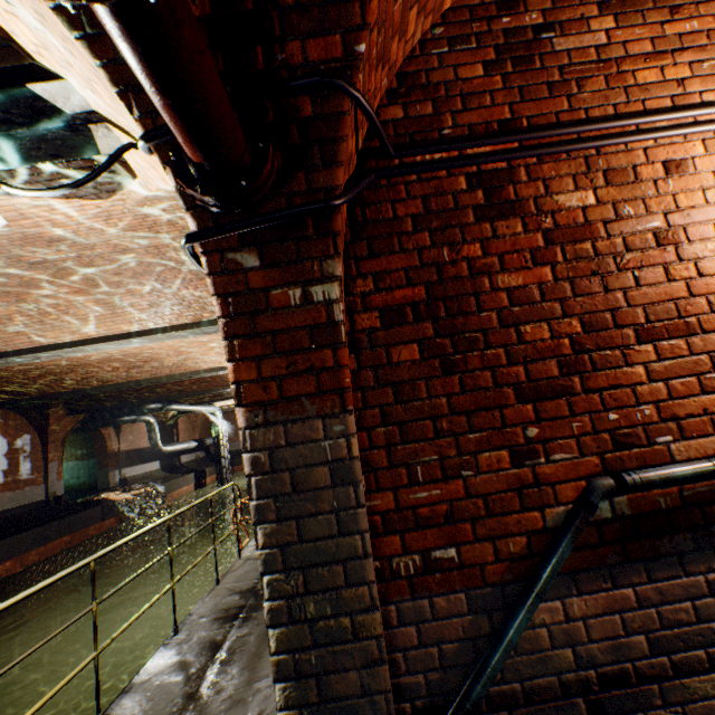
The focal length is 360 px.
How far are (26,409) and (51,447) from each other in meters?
2.29

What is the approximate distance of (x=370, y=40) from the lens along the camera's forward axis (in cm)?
144

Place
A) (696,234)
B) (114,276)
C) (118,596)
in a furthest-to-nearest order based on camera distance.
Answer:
(118,596) > (114,276) > (696,234)

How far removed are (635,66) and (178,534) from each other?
2703 centimetres

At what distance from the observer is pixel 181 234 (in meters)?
4.57

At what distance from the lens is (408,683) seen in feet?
4.84

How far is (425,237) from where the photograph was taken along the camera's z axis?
1.78 meters

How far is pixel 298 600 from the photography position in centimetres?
135

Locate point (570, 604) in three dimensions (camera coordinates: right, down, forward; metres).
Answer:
(0.90, 1.05, 1.52)

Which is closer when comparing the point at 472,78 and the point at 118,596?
the point at 472,78

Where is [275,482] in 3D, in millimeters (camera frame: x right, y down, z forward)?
(-324, 491, 1410)

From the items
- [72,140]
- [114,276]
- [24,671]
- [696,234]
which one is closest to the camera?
[696,234]

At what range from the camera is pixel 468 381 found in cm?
167

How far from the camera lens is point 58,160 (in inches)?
102

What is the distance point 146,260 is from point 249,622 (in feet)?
15.7

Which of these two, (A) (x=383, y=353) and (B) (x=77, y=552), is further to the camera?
(B) (x=77, y=552)

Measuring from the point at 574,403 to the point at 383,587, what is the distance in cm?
118

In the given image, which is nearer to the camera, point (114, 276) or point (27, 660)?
point (114, 276)

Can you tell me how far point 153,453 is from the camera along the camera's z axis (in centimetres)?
2486

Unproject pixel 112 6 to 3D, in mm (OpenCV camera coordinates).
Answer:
(-543, -778, 792)

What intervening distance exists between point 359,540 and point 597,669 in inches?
45.3

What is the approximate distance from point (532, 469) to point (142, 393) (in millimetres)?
17800

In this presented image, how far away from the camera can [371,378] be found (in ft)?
5.49
